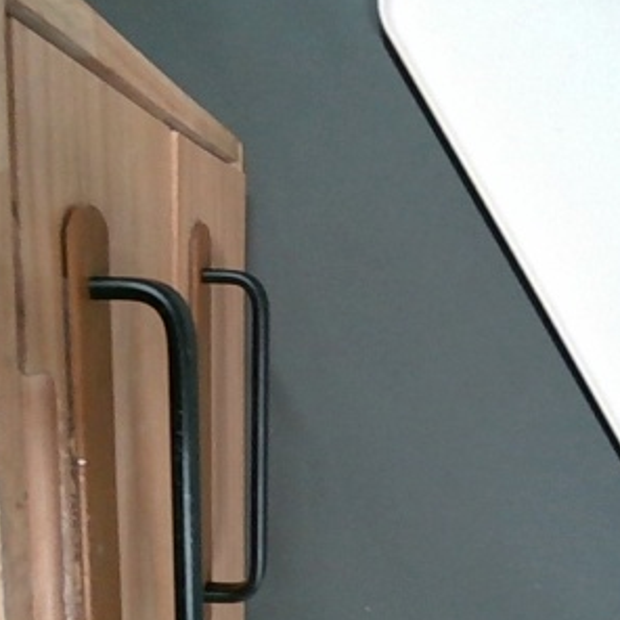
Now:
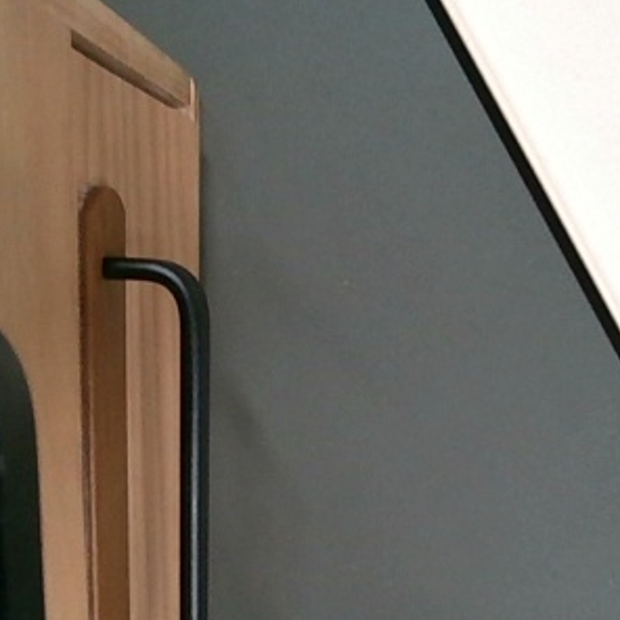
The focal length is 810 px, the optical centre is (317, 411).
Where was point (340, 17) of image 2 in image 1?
[346, 98]
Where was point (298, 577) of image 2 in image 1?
[319, 509]
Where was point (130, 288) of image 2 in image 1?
[213, 290]
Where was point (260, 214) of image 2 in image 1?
[289, 239]
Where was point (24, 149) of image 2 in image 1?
[172, 206]
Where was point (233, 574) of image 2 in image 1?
[269, 509]
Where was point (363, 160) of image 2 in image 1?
[364, 199]
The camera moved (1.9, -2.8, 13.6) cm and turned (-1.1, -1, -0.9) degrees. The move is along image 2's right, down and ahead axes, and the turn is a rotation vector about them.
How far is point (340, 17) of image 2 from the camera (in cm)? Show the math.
Match in image 1: (346, 98)
Lens distortion: small
With the camera's turn undone = (346, 98) rotated by (1.1, 1, 0.9) degrees = (366, 80)
Shift in y = 80 - 17 = 63 px
Pixels from centre = 80 - 411 = -331 px
Depth = (focal length × move down - pixels from centre × move ahead) / shift = (810 × (-2.8) - (-331) × 13.6) / 63 = (-2268 - (-4501.6)) / 63 = 2233.6 / 63 = 35.5 cm
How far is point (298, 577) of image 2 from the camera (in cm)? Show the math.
Match in image 1: (319, 509)
Lens distortion: small
With the camera's turn undone = (319, 509) rotated by (1.1, 1, 0.9) degrees = (332, 493)
Shift in y = 493 - 577 = -84 px
Pixels from centre = 493 - 411 = 82 px
Depth = (focal length × move down - pixels from centre × move ahead) / shift = (810 × (-2.8) - 82 × 13.6) / (-84) = (-2268 - 1115.2) / (-84) = -3383.2 / (-84) = 40.3 cm
